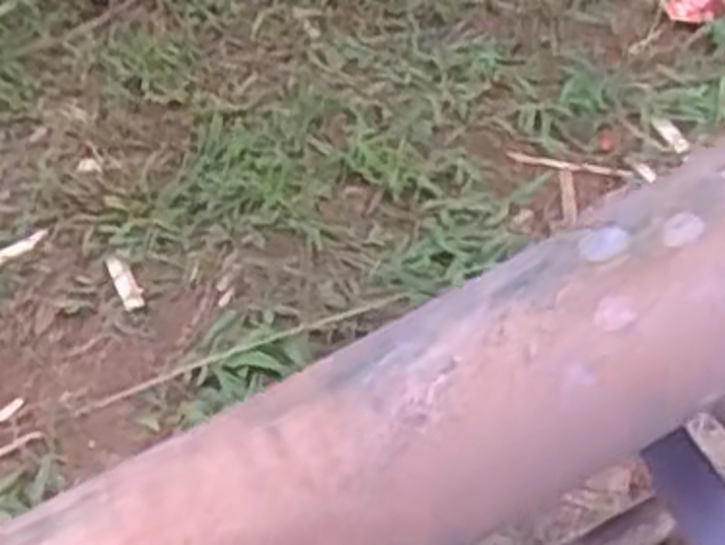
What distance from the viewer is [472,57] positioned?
55.08 inches

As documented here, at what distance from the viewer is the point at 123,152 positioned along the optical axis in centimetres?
131.8

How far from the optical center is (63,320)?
1.107 meters

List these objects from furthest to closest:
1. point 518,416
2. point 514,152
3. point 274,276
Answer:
point 514,152 → point 274,276 → point 518,416

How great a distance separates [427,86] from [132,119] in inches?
13.36

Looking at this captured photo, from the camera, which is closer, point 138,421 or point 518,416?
point 518,416

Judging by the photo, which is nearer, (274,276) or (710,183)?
(710,183)

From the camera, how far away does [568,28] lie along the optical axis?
1.428 m

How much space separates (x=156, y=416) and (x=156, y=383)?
0.120 ft

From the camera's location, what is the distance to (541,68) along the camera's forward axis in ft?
4.509

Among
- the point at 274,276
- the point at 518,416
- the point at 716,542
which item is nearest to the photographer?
the point at 518,416

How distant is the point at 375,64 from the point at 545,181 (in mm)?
296

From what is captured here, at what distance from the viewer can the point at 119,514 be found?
394mm

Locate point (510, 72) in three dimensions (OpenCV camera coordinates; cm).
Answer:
(17.1, -23.1, 137.4)

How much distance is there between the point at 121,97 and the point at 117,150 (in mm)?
87

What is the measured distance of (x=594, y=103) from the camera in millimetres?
1312

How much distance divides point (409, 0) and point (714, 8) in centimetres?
37.9

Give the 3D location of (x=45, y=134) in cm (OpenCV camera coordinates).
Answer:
(-35.9, -15.6, 134.4)

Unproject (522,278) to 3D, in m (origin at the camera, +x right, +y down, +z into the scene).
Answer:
(0.058, 0.002, 0.432)

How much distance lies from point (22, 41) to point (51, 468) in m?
0.724

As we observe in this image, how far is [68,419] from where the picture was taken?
0.999m

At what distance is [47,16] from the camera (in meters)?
1.543

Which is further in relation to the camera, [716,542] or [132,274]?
[132,274]
